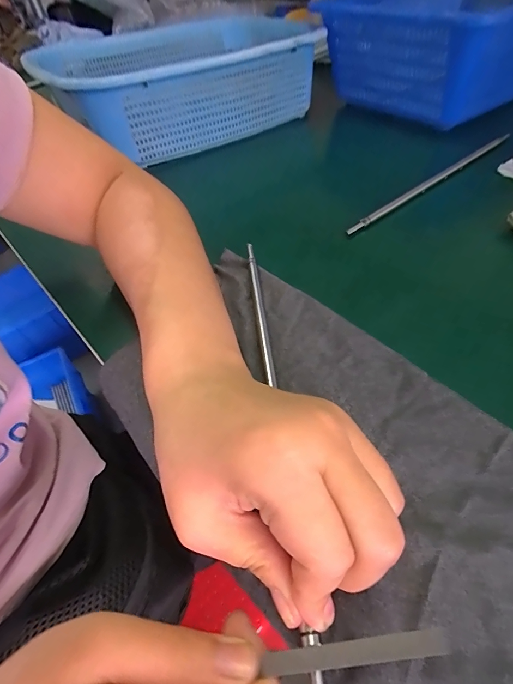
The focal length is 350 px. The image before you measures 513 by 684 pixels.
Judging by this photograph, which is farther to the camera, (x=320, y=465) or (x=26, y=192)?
(x=26, y=192)

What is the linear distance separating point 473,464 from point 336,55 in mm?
530

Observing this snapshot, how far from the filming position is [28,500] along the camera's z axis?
257 mm

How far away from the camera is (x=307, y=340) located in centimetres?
22.3

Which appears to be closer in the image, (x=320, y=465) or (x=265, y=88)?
(x=320, y=465)

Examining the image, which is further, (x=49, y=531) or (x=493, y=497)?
(x=49, y=531)

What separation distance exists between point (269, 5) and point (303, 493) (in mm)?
971

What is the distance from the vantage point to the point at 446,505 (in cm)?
14.3

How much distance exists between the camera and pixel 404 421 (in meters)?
0.173

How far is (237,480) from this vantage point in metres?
0.112

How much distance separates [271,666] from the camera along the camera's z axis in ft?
0.384

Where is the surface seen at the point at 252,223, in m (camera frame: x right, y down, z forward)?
(0.002, -0.195, 0.631)

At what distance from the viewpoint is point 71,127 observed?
25.0 cm

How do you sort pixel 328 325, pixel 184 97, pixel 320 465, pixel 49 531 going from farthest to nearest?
1. pixel 184 97
2. pixel 49 531
3. pixel 328 325
4. pixel 320 465

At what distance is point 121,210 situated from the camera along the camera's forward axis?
239 mm

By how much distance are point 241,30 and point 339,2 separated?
191mm

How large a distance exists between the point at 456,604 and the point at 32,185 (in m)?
0.308

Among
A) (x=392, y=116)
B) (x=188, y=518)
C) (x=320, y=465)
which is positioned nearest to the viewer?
(x=320, y=465)

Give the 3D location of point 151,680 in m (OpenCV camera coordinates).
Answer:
(-0.034, 0.114, 0.113)

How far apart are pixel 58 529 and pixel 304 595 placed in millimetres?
232

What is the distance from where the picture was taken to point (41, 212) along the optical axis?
0.817ft

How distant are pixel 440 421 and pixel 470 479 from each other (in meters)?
0.031

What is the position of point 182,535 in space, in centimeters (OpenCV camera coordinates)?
(-2.7, 7.5, 13.3)
